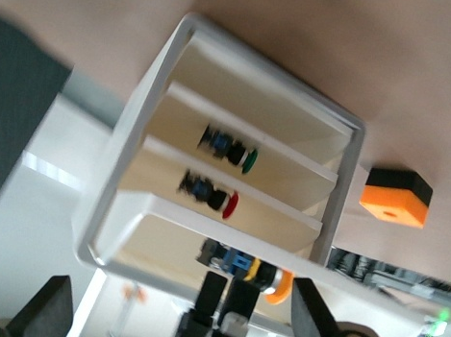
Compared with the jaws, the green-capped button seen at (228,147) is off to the right.
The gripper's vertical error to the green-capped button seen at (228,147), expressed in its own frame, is 5 cm up.
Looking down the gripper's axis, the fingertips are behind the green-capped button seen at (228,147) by 33 cm.
